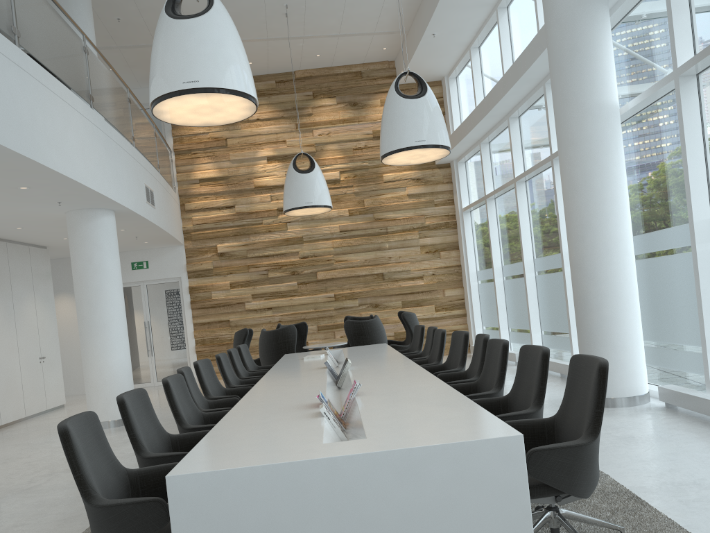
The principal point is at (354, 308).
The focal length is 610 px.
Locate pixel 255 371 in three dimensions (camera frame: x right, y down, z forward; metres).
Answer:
(-1.33, 0.84, 8.23)

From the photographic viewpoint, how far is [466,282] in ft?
44.6

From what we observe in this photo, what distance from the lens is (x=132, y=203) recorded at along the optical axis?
30.2ft

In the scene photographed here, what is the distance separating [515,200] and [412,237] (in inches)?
129

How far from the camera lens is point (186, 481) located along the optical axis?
2536mm

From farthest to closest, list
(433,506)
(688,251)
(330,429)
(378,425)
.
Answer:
(688,251) > (330,429) > (378,425) > (433,506)

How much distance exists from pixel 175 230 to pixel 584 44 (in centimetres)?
880

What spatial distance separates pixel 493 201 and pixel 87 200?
736 cm

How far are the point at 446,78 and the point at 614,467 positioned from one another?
11061 millimetres

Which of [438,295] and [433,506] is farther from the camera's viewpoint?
[438,295]

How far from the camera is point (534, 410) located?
3630mm

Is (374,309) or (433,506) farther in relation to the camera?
(374,309)

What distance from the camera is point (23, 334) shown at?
10.7 m

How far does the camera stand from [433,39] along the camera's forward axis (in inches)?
454

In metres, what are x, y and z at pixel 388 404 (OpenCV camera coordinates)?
(0.20, 0.57, 3.71)

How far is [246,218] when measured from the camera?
13.8m

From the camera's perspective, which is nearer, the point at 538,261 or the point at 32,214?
the point at 32,214

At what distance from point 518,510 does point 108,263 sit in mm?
7598

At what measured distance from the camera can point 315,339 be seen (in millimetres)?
13846

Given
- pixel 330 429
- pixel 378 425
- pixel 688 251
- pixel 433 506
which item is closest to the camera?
pixel 433 506

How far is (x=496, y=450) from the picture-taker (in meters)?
2.59

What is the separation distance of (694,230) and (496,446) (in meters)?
4.19

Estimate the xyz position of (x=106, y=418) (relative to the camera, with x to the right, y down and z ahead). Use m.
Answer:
(-3.49, 1.53, 8.63)
